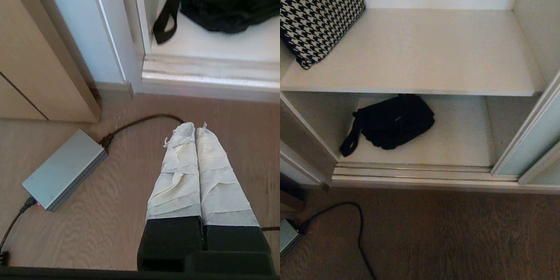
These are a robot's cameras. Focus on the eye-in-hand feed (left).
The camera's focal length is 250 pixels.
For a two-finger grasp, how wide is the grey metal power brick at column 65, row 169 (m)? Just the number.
0.110

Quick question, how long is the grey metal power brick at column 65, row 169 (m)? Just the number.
0.211

